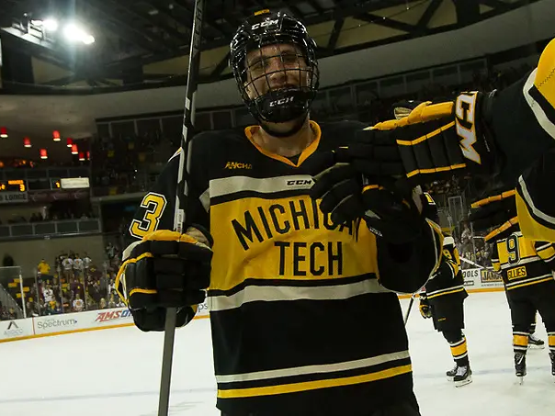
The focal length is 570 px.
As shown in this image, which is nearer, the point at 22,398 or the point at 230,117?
the point at 22,398

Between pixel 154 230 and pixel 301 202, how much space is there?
35 cm

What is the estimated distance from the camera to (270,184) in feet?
4.23

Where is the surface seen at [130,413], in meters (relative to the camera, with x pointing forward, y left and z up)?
(3.95, 1.01, -1.41)

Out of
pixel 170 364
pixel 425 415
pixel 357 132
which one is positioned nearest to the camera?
pixel 357 132

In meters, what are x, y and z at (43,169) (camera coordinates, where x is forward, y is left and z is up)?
(16.74, 6.75, 1.11)

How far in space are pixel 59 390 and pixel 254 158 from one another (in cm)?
440

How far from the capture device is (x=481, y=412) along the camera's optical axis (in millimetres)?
3205

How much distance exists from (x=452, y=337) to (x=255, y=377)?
309 centimetres

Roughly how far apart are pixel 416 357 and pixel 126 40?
11.2 m

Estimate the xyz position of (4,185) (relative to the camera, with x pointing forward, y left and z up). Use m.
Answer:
(16.20, 7.62, 0.62)

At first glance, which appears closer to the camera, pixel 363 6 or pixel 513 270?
pixel 513 270

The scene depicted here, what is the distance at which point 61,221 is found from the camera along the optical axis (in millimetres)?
16042

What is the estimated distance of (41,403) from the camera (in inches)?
181

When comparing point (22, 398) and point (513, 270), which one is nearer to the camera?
point (513, 270)

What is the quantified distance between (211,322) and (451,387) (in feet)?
9.79

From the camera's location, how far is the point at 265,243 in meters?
1.23

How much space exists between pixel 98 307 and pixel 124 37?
20.9 feet

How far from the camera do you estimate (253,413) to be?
1.15m

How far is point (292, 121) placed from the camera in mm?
1363

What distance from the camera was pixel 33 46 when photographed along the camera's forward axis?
13.1 meters

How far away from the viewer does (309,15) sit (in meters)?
12.5

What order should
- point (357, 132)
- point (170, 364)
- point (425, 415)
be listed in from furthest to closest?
1. point (425, 415)
2. point (170, 364)
3. point (357, 132)
